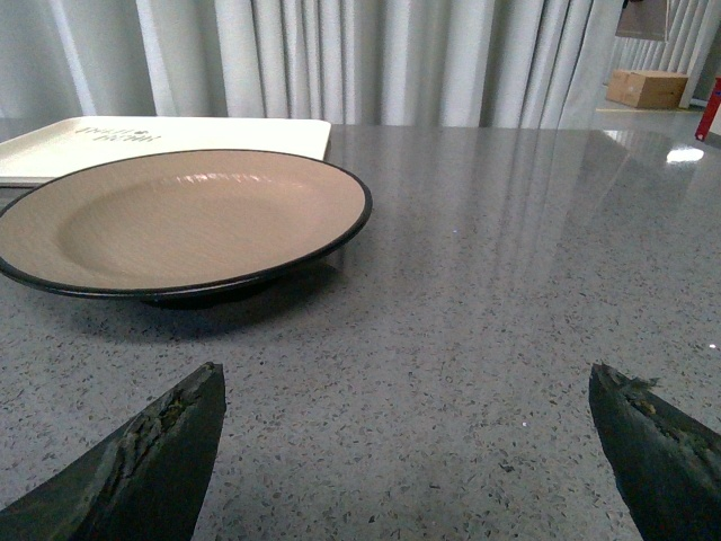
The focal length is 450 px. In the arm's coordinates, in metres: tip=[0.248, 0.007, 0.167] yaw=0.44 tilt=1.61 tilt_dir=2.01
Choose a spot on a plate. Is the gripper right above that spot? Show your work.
Plate: pixel (192, 222)
Going straight down, the gripper lands: below the image
Gap right in the image ≈ -0.130 m
Gap up in the image ≈ 0.220 m
Image right, in the arm's axes = (cos(yaw), sin(yaw)) = (cos(0.44), sin(0.44)) = (0.905, 0.426)
Image up, in the arm's axes = (-sin(yaw), cos(yaw)) = (-0.426, 0.905)
Move = gap right × image right + gap up × image up = -0.130 × (0.905, 0.426) + 0.220 × (-0.426, 0.905) = (-0.211, 0.144) m
Target = tip + move = (0.248, 0.007) + (-0.211, 0.144) = (0.037, 0.151) m
Length of the move = √((-0.211)² + 0.144²) = 0.255 m
Lined up (within 0.02 m)? 0.255 ≥ 0.02, so no
